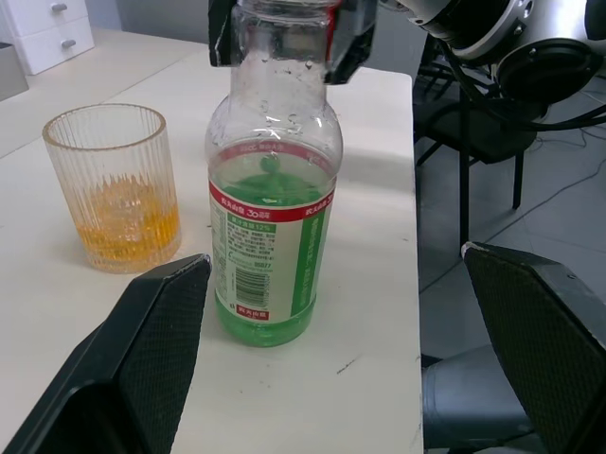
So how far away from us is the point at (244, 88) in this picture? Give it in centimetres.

15.1 cm

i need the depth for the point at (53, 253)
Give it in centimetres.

26.3 cm

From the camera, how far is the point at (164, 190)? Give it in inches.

9.5 in

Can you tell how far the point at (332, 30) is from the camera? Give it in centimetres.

13.9 cm

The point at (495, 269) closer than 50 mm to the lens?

no

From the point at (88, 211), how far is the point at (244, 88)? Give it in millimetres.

136 mm

